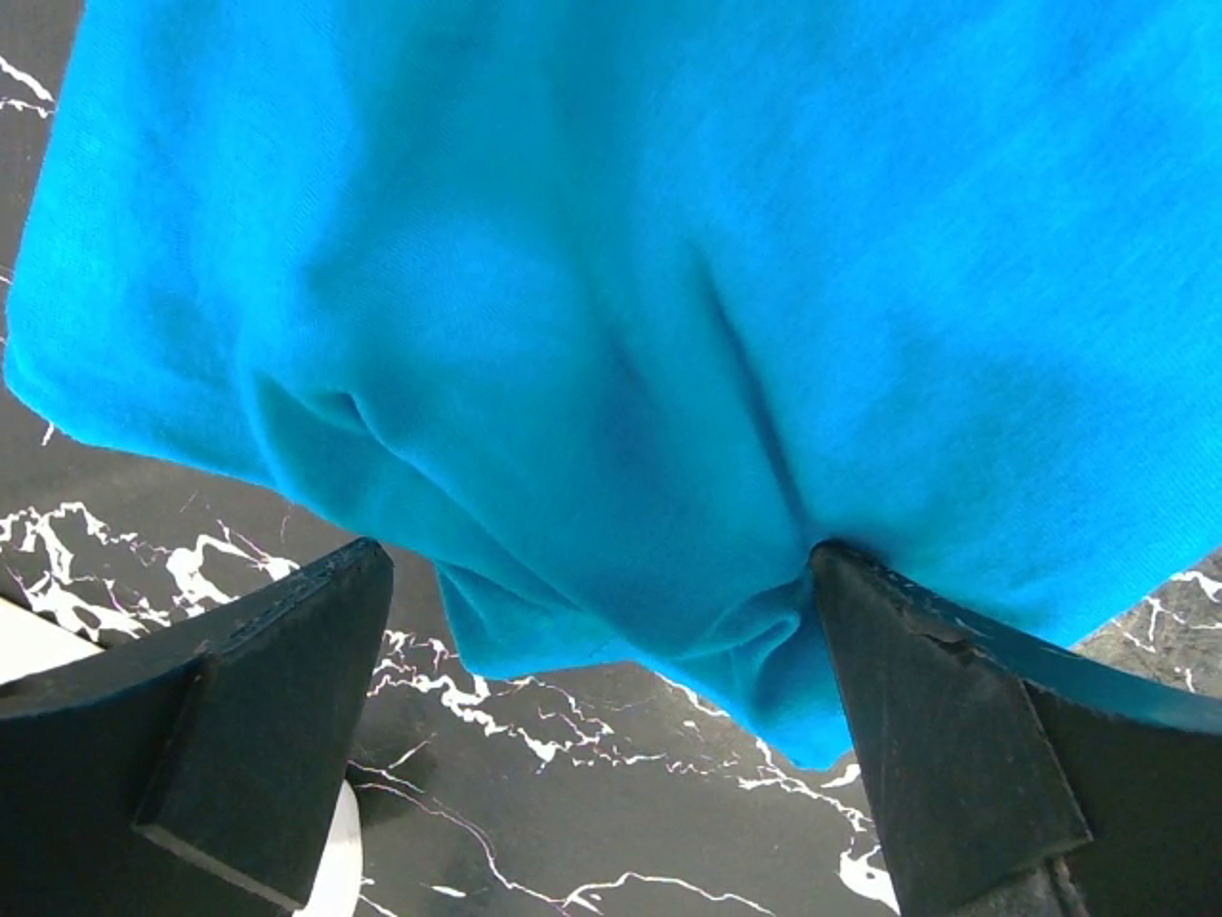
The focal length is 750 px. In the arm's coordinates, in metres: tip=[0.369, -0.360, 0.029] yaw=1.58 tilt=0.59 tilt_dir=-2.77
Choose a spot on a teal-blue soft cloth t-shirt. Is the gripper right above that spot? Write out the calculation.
Teal-blue soft cloth t-shirt: at (617, 304)
Going straight down, the gripper lands at: (604, 562)
Offset right in the picture: about 0.006 m
Offset up in the picture: about 0.053 m
Picture right, in the arm's axes = (cos(yaw), sin(yaw)) = (cos(1.58), sin(1.58)) = (-0.009, 1.000)
Picture up, in the arm's axes = (-sin(yaw), cos(yaw)) = (-1.000, -0.009)
Move = offset right * picture right + offset up * picture up = 0.006 * (-0.009, 1.000) + 0.053 * (-1.000, -0.009) = (-0.053, 0.006) m
New position = tip + move = (0.369, -0.360) + (-0.053, 0.006) = (0.316, -0.354) m
Distance to move = sqrt((-0.053)^2 + 0.006^2) = 0.053 m
Lined up (within 0.02 m)? 0.053 >= 0.02, so no
